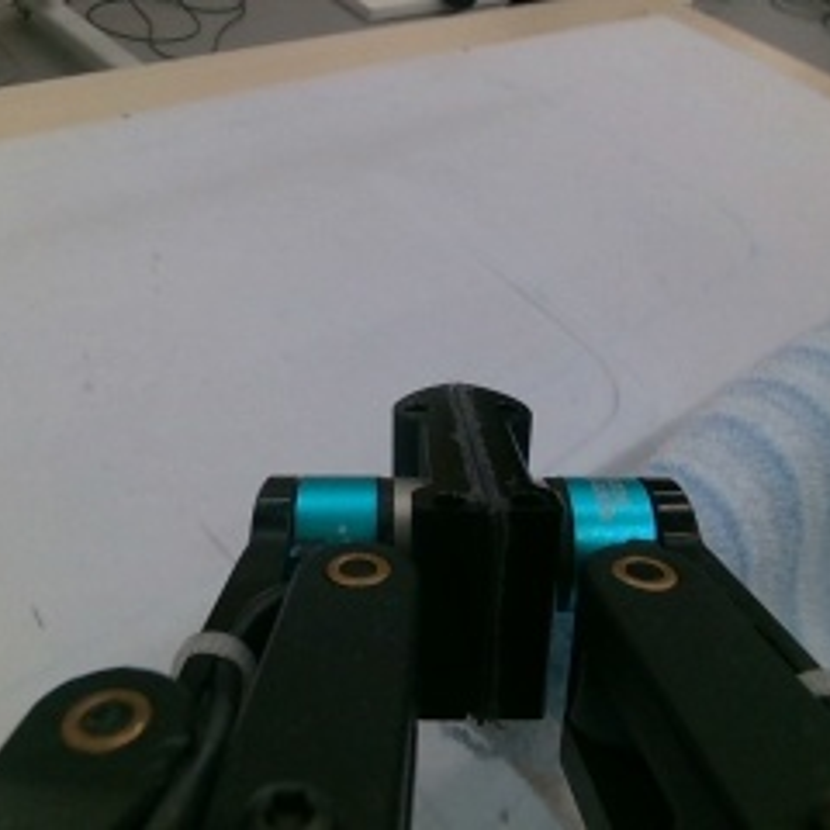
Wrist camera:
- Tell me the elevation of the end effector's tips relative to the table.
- I'd estimate 0.078 metres.
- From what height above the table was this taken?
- The camera is at 0.165 metres.
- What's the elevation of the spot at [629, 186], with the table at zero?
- It's 0.000 metres up.
